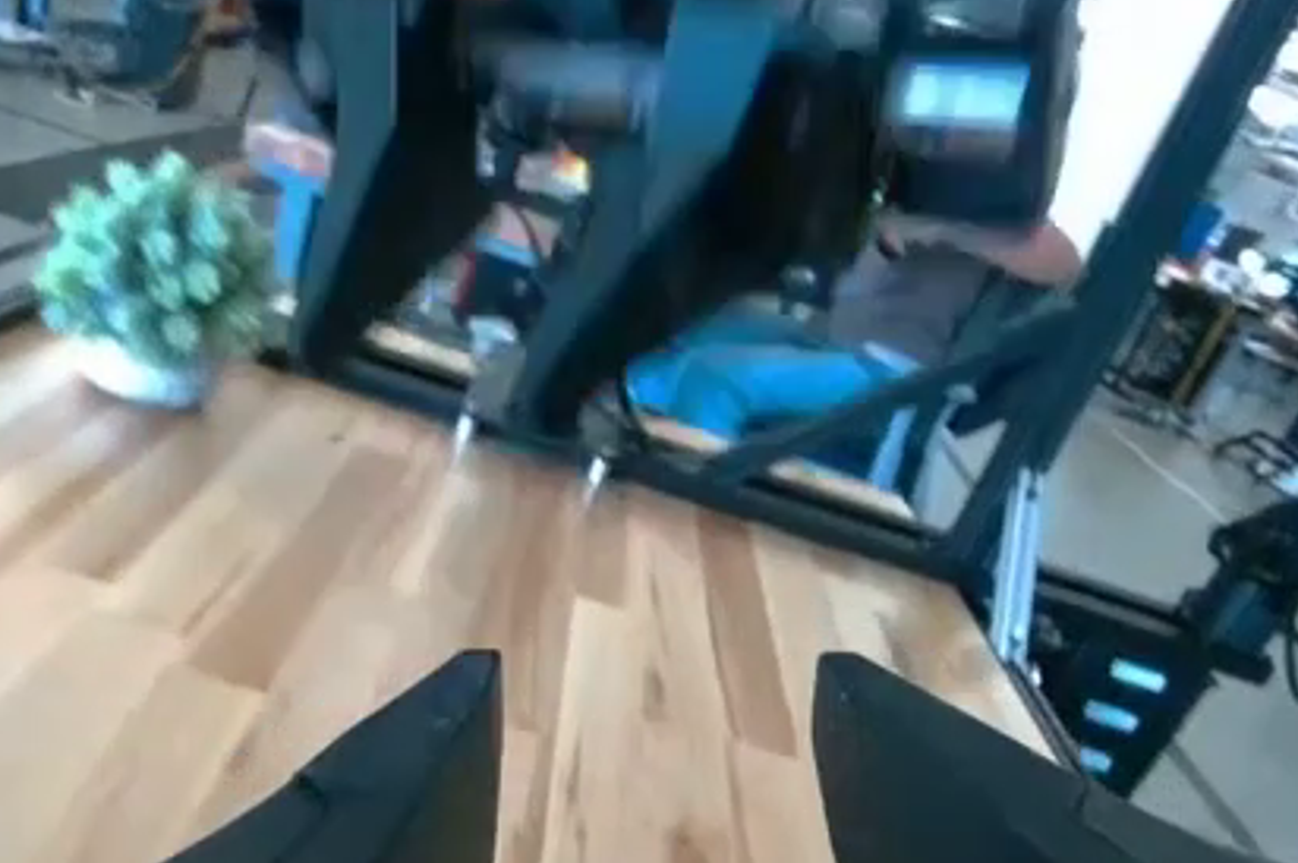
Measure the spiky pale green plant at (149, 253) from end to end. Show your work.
True span ≈ 13.2 cm
Edge pixels: (50, 226), (269, 286)
Span in pixels = √((269 - 50)² + (286 - 226)²) = 227 px
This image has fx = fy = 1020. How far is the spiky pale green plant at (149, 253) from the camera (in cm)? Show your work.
Depth = focal length × true span / span in pixels = 1020 × 13.2 / 227 = 59.3 cm
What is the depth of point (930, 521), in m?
0.875
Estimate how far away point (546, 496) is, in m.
0.745
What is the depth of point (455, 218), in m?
0.235
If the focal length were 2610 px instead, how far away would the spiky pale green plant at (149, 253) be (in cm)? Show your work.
Depth = focal length × true span / span in pixels = 2610 × 13.2 / 227 = 151.8 cm
